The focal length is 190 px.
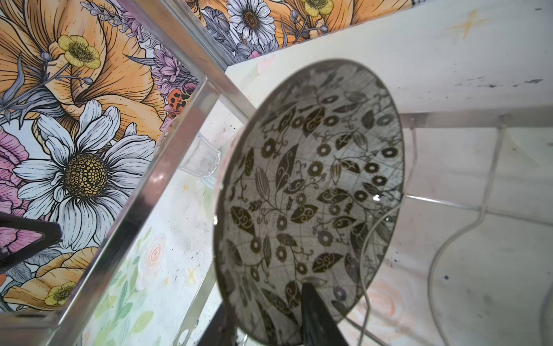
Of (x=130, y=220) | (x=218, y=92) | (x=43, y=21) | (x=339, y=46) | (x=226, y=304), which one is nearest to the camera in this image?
(x=226, y=304)

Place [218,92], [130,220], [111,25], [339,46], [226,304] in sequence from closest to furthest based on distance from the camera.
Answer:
[226,304] < [130,220] < [218,92] < [339,46] < [111,25]

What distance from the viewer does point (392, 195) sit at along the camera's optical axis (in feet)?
0.401

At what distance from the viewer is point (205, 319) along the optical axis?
238 mm

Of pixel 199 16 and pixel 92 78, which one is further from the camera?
pixel 199 16

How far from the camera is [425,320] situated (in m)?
0.129

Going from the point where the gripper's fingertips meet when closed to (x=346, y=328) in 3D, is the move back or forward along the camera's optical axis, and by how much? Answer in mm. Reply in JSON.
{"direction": "forward", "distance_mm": 57}

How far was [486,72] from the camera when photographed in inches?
6.61

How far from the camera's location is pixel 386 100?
0.325ft

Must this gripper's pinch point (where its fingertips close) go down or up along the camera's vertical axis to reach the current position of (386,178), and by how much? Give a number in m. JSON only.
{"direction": "up", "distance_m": 0.053}

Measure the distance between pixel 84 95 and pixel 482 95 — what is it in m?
0.666

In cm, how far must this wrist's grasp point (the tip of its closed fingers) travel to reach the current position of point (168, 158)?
9.1

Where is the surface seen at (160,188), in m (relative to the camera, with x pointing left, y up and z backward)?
(0.065, -0.003, -0.115)

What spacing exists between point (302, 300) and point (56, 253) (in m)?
0.660

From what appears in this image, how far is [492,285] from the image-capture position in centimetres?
11.8

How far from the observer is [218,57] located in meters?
0.580

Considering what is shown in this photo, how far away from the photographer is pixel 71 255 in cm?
48.4

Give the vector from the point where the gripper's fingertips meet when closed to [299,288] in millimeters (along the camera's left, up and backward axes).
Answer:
(-15, 2, -2)

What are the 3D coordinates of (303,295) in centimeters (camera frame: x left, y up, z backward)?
(-1.4, -4.4, -8.1)

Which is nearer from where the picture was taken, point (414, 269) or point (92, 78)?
point (414, 269)

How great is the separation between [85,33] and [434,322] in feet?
2.286

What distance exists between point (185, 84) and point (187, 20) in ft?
0.483

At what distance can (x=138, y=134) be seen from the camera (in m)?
0.518

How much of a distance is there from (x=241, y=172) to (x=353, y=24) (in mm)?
396

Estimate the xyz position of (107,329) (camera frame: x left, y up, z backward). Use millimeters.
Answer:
(310, -258, -366)

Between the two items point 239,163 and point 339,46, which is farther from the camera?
point 339,46

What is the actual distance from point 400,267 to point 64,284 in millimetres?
731
